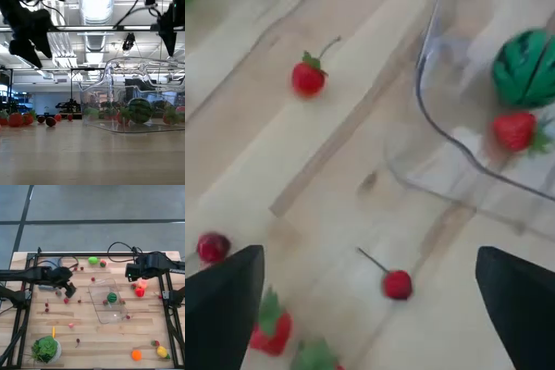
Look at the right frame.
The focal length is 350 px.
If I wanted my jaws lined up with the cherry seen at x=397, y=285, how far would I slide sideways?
3.1 centimetres to the right or so.

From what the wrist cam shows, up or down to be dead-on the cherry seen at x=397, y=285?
It has to go down to point at the cherry seen at x=397, y=285.

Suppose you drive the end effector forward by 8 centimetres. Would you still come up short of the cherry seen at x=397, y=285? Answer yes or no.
yes

